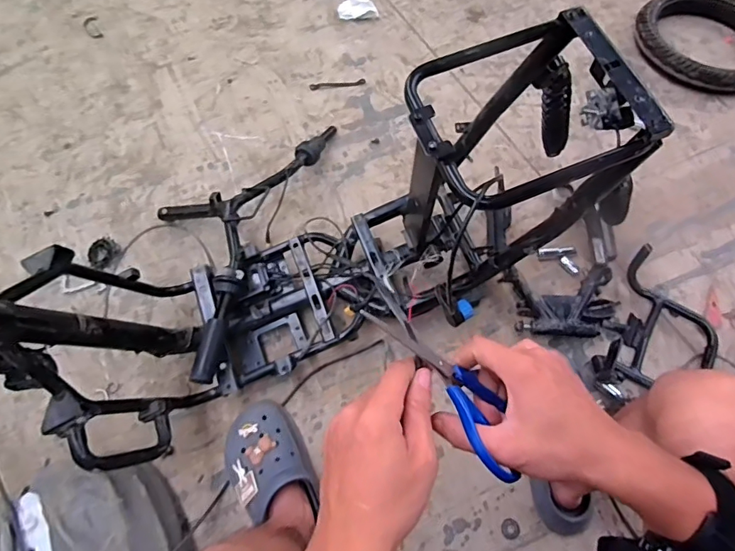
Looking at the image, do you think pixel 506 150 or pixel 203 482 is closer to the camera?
pixel 203 482

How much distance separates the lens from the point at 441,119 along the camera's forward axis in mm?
1094

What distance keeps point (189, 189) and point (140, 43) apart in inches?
20.03

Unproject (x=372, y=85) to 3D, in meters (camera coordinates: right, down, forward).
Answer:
(0.015, -0.472, 1.132)

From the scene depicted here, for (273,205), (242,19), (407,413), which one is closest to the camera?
(407,413)

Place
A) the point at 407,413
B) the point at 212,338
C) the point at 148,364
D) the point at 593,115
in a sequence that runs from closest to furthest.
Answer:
the point at 407,413, the point at 593,115, the point at 212,338, the point at 148,364

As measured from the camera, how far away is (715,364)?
0.812 m

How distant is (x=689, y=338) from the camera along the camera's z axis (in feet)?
2.741

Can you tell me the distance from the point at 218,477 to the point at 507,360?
0.607 m

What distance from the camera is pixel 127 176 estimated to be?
1055 millimetres

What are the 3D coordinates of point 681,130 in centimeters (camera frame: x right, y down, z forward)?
(75.4, -34.8, 104.4)

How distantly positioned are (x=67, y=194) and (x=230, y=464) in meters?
0.681

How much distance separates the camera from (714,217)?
942 millimetres

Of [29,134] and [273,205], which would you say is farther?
[29,134]

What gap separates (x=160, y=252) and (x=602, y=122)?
0.828 metres

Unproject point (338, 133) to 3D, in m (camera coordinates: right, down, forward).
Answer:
(-0.062, -0.331, 1.078)

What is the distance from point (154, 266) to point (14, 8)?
3.153 ft

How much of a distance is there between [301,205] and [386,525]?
0.776 meters

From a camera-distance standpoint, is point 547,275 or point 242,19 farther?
point 242,19

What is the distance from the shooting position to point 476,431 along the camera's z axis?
33.3 centimetres

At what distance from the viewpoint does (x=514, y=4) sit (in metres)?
1.247

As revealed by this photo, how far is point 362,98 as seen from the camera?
3.665 ft

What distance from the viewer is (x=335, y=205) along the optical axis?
39.53 inches
